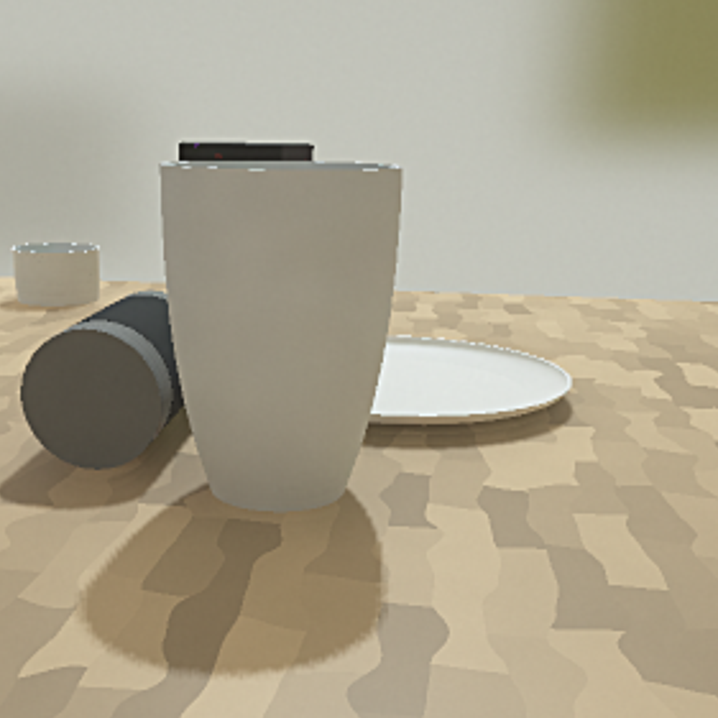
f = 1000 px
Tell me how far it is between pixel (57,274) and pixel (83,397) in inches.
12.9
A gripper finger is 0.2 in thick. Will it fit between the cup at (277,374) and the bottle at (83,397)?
yes
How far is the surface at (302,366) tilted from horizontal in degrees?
83
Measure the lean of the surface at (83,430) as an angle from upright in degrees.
0
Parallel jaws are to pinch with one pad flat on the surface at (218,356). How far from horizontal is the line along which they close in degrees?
7
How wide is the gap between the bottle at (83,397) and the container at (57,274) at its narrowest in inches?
8.5
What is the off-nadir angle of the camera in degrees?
77
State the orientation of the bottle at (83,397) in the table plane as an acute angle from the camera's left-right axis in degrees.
86
